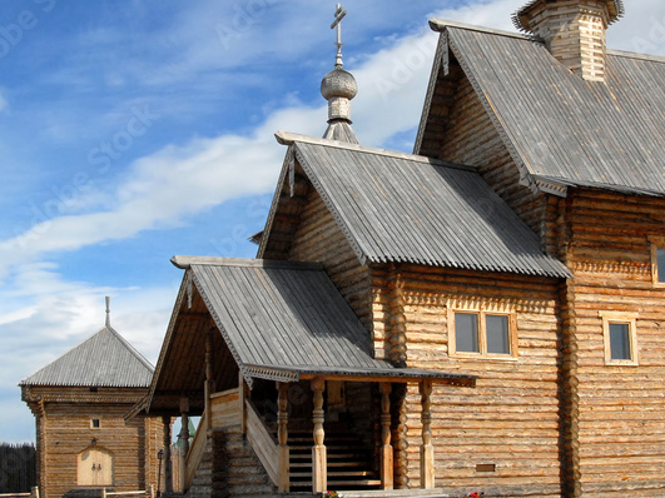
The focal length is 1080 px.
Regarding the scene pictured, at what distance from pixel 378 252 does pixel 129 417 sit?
28.7ft

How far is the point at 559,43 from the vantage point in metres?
27.4

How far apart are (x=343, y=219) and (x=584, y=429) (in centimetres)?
674

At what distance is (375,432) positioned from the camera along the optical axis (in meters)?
21.1

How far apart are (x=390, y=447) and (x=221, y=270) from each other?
5.01 meters

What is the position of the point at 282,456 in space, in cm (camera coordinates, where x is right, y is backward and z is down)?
(-90, -1972, 374)

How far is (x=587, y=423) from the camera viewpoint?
74.2ft

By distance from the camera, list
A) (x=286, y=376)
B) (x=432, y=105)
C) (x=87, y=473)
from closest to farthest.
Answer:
(x=286, y=376), (x=432, y=105), (x=87, y=473)

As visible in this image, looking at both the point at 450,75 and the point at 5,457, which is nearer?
the point at 450,75

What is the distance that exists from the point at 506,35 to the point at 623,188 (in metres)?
5.81

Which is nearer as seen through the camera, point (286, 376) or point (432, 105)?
point (286, 376)

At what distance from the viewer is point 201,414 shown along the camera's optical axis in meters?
24.1

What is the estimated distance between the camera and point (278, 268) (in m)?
22.9

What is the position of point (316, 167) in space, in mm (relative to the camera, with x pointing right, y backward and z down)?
(-340, -22954, -1739)

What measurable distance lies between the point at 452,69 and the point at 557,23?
11.3 feet

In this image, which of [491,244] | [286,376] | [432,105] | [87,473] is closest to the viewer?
[286,376]

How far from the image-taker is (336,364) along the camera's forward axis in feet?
64.4

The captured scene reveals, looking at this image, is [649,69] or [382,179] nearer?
[382,179]

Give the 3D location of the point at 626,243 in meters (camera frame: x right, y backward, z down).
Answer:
(6.50, -23.78, -0.13)

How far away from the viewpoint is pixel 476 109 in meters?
25.7

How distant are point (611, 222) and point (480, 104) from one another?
425 cm

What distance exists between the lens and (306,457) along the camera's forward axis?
69.6ft

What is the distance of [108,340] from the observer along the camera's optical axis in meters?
42.1
